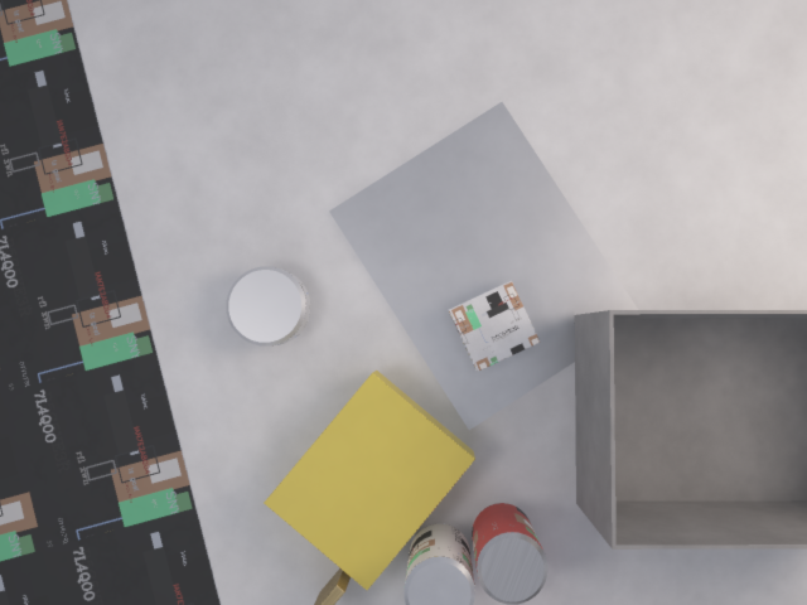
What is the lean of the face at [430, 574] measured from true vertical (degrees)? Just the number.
90
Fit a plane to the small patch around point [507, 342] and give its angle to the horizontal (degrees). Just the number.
0
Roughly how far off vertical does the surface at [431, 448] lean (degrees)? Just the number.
90
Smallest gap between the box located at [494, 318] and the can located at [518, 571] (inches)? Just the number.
6
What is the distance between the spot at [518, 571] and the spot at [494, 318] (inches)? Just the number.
10
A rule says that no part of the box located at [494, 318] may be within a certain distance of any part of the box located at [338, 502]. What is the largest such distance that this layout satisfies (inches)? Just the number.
3
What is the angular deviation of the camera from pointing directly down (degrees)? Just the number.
4
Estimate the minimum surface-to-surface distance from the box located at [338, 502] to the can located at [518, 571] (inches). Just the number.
2
